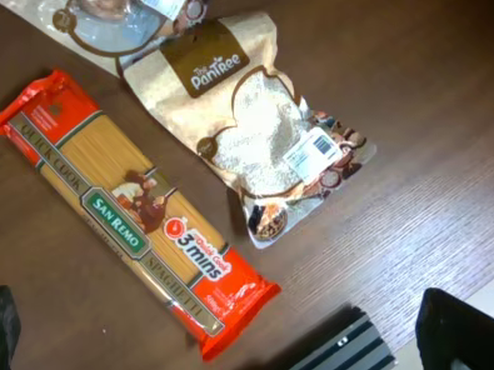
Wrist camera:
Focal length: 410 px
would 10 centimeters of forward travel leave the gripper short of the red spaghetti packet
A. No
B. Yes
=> B.
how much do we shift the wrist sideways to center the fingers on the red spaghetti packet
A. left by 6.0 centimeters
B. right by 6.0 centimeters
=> A.
